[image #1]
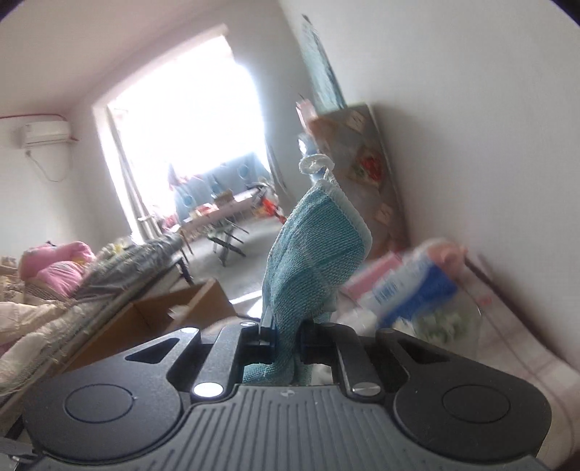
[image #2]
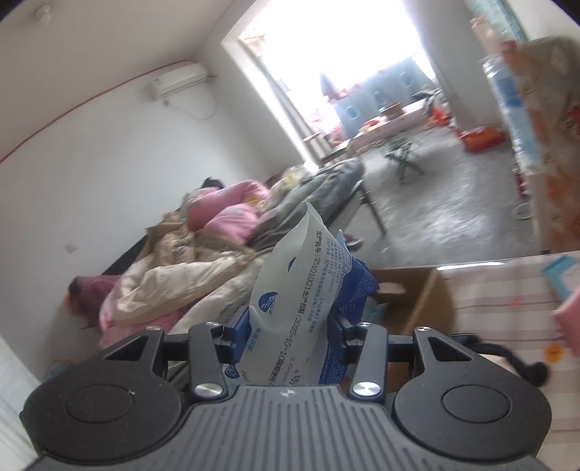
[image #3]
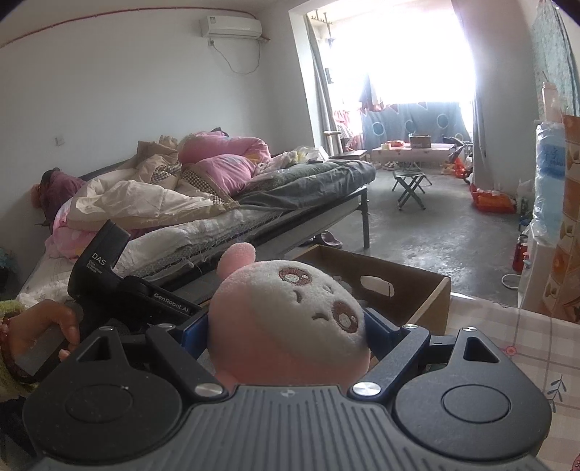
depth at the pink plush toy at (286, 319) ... 9.9 cm
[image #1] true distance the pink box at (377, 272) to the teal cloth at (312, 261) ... 33.3 cm
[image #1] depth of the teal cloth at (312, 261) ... 9.8 cm
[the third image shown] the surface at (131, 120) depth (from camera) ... 210.0 cm
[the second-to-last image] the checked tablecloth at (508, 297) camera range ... 35.3 cm
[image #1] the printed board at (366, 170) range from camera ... 71.8 cm
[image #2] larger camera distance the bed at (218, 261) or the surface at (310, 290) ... The bed at (218, 261)
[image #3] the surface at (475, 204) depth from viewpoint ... 189.3 cm
